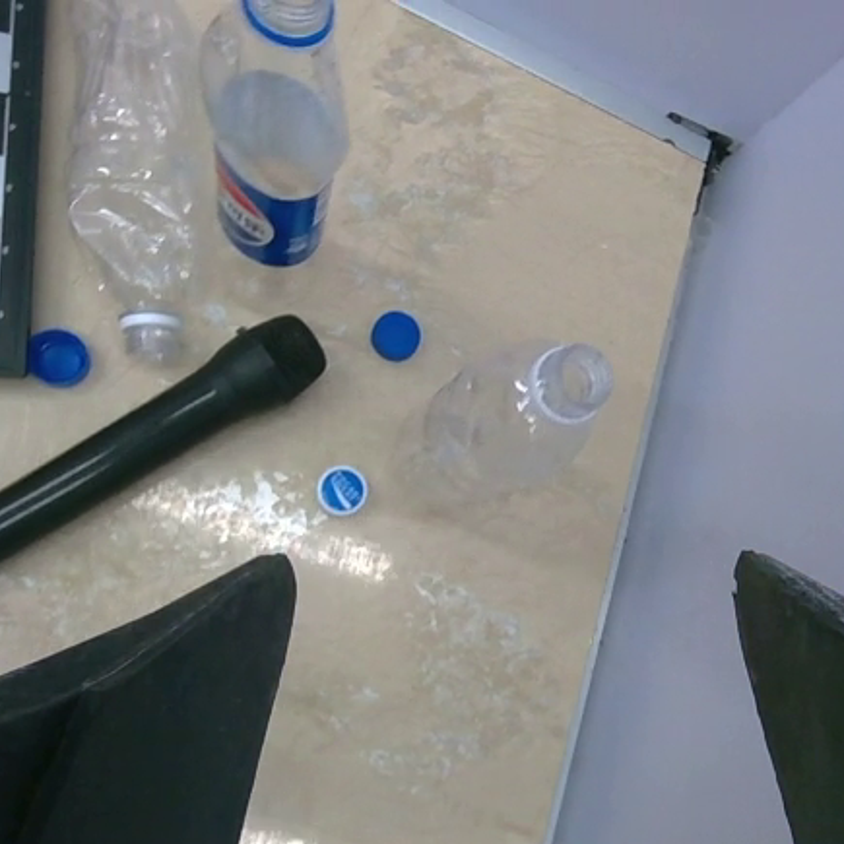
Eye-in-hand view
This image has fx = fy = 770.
Operator: If the photo is trimmed a little at a time from the top, which of the bottle located at (x=274, y=101) or the black microphone gets cut off first?
A: the bottle
B: the black microphone
Robot: A
Operator: When painting this scene from back to front, would the cap located at (x=394, y=334) be painted before the bottle located at (x=274, y=101)?
A: yes
B: no
Robot: A
Operator: From the camera's perspective, if the gripper moves sideways to knock the black microphone aside, is the gripper side farthest from the black microphone its right or left?
A: left
B: right
Robot: B
